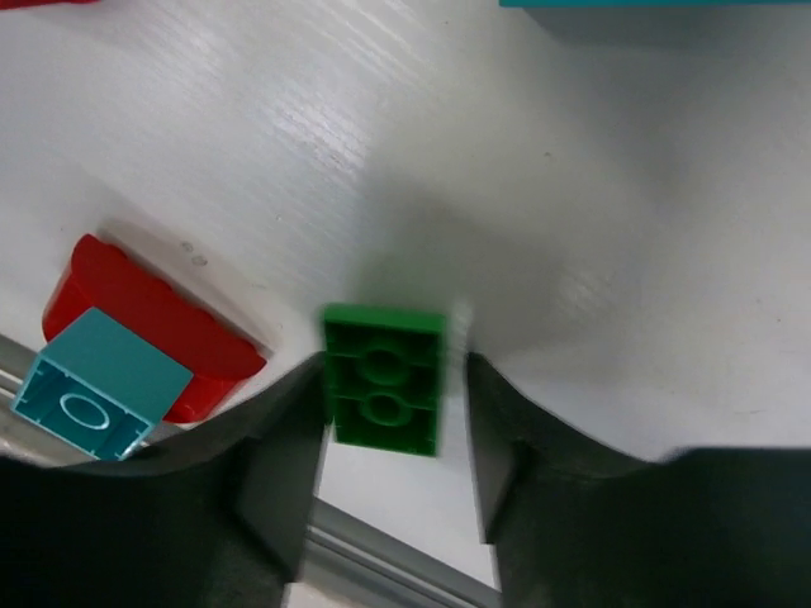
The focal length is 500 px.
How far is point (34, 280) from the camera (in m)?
0.161
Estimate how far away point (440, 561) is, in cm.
23.1
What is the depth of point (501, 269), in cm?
12.9
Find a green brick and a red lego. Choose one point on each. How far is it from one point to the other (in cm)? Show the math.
Green brick: at (384, 351), depth ≈ 12.7 cm
Red lego: at (103, 279), depth ≈ 13.6 cm
Offset across the image ≈ 8.0 cm
Depth offset = 13.6 - 12.7 = 0.9 cm
Straight-line distance = √(offset across the image² + depth offset²) = √(8.0² + 0.9²) = 8.1 cm
